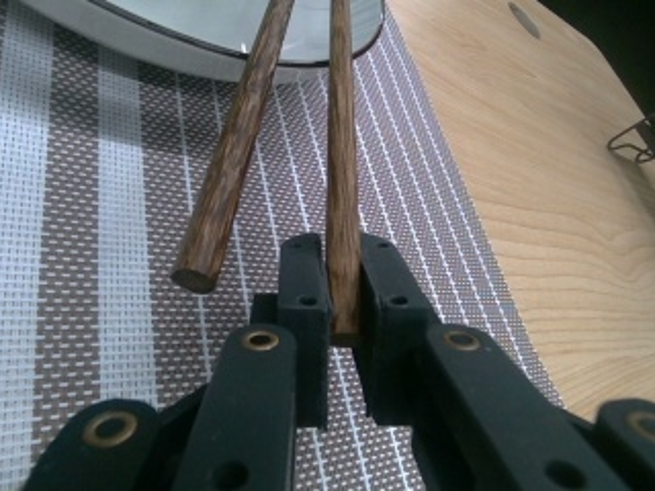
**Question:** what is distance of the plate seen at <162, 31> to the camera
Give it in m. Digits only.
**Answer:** 0.095

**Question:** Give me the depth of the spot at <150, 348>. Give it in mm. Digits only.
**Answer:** 93

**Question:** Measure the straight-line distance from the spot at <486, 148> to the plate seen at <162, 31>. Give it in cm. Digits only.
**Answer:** 20.2

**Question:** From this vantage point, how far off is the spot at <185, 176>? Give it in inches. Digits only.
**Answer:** 4.7

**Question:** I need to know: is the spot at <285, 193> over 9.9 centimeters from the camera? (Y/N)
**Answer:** Y

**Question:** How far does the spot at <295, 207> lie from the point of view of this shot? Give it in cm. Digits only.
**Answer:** 14.1

